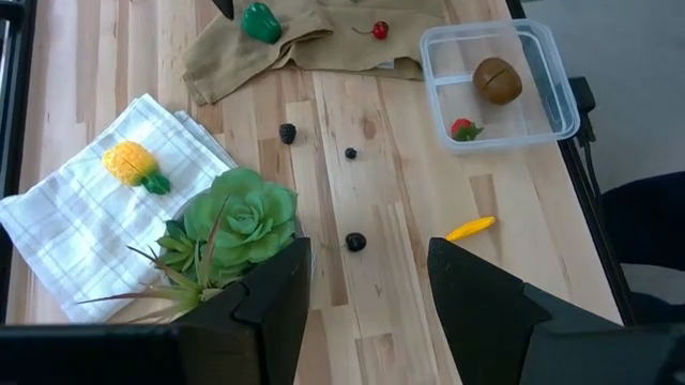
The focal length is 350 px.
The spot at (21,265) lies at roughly 17 in from the camera.
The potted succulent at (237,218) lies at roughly 11 in from the camera.
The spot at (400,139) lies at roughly 19 in from the camera.
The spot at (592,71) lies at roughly 59 in from the camera.
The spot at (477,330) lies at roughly 3 in from the camera.
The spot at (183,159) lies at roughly 17 in from the camera.
